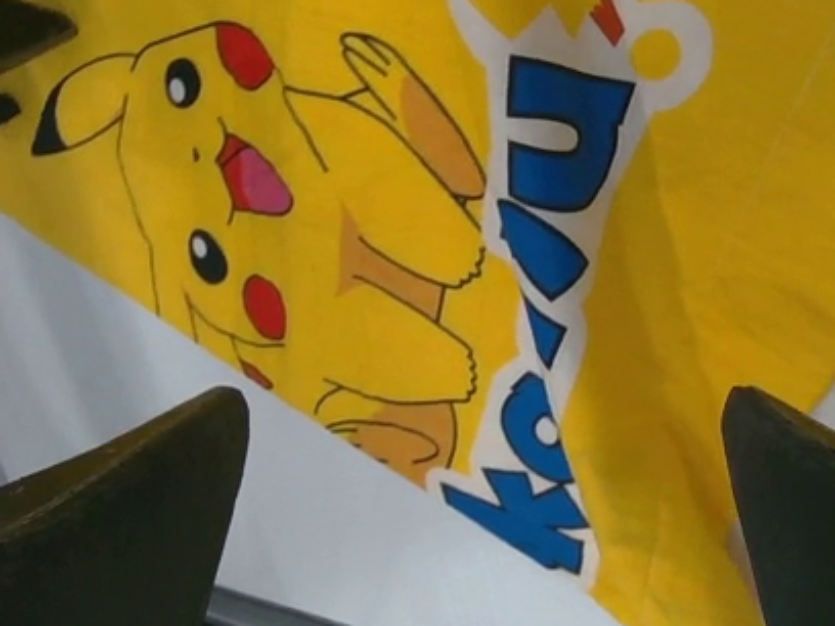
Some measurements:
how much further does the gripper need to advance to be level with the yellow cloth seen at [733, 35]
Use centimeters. 11.6
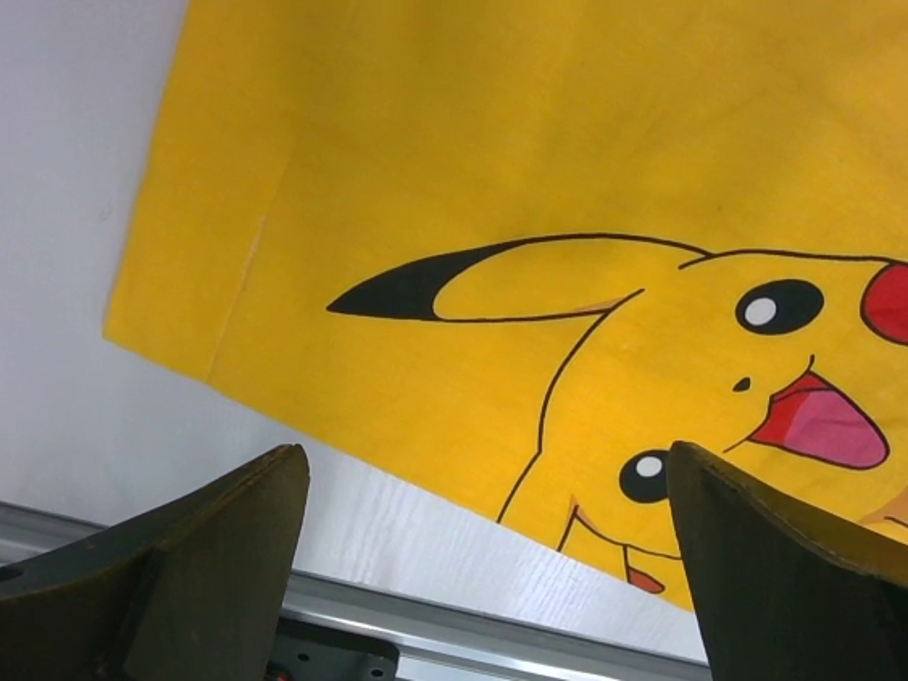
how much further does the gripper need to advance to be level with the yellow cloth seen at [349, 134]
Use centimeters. 10.5
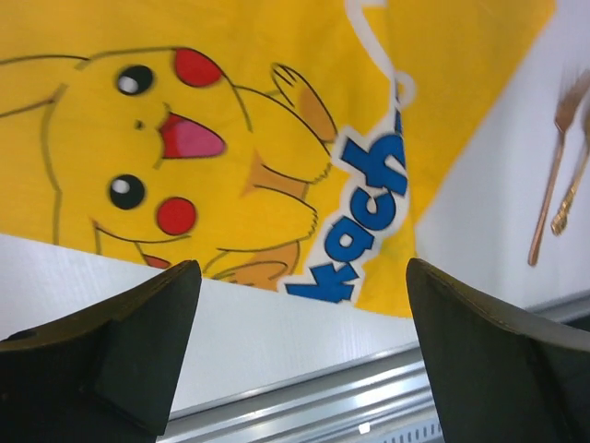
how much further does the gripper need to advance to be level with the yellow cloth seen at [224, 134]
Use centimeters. 16.2
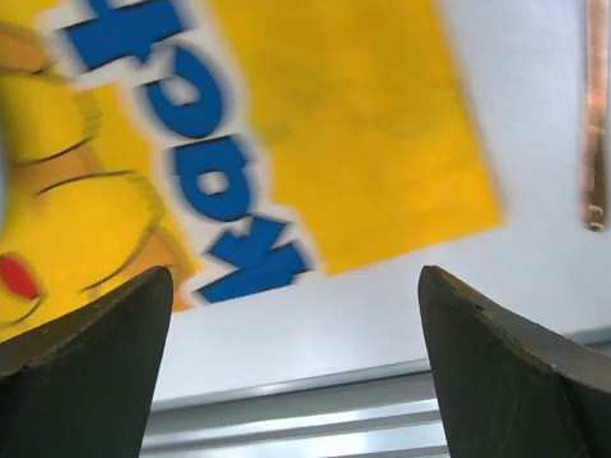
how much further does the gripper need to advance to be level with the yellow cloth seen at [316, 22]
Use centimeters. 11.1
